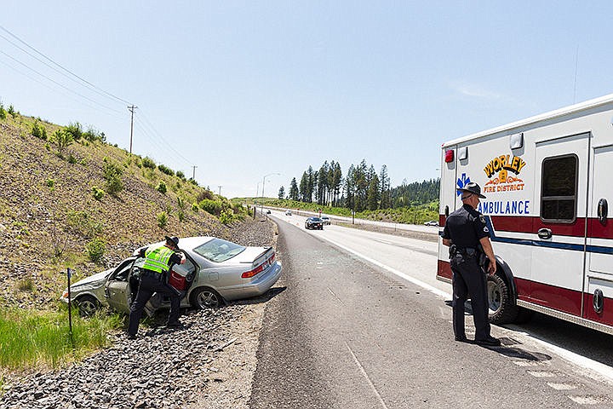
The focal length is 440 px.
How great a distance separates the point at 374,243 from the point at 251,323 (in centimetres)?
2056

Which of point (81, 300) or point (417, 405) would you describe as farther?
point (81, 300)

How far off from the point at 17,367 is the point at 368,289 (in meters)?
6.94

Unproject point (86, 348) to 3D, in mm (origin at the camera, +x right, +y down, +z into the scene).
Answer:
(-3563, 2336, 7160)

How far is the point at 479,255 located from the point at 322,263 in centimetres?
1034

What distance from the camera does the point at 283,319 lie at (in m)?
7.64

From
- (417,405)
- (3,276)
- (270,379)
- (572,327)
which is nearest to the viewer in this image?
(417,405)

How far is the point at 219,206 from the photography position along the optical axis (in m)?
42.3

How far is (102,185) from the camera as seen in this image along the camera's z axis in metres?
22.0

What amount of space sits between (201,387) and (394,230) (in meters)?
43.5

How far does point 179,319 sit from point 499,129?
6615 mm

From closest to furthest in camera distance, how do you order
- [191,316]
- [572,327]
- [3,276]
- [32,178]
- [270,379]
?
[270,379]
[572,327]
[191,316]
[3,276]
[32,178]

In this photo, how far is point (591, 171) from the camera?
5.28m

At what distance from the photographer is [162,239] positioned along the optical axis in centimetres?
2119

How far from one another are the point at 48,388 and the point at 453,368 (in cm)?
468

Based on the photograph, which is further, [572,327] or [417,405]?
[572,327]

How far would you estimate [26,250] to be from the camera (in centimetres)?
1253

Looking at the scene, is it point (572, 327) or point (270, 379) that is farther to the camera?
point (572, 327)

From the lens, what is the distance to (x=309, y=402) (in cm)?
418

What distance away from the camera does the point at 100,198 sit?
20.3 m

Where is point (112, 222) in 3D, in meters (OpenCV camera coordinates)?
(-8.32, 0.79, 19.00)

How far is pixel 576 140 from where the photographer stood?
18.0 ft

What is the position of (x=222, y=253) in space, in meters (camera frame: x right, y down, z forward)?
(-1.86, 1.09, 9.81)
